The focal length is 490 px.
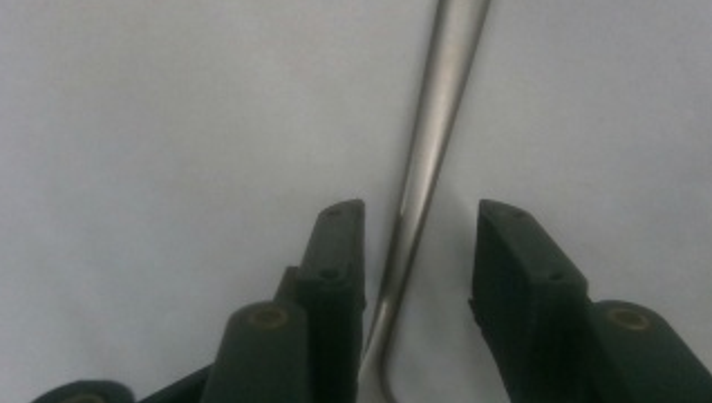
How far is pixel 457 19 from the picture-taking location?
112 mm

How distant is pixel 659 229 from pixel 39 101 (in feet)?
0.506

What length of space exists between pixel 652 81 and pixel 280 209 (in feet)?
0.310

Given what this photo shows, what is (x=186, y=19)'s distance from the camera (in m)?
0.120

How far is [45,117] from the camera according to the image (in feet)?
0.401

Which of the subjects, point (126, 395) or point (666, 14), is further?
point (666, 14)

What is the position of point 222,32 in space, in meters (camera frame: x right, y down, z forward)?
(-0.032, -0.041, 0.119)

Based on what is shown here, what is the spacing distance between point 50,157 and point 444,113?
0.097 meters

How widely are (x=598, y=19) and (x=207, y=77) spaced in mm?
95

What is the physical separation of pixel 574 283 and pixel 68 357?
0.120 metres

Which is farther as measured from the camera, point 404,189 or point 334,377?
point 404,189

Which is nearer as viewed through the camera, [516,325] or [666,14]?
[516,325]

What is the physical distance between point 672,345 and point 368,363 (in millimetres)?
72

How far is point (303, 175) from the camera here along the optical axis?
0.119 m

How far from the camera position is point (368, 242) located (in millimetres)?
119

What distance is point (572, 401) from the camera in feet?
0.228

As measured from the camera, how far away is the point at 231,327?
0.068 m

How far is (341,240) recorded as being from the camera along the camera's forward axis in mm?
83

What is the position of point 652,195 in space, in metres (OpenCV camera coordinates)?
(0.072, -0.001, 0.114)

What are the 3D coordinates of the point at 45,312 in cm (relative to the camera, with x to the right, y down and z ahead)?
(-7.7, 2.8, 12.3)

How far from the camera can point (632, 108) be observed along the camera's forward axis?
0.114 meters
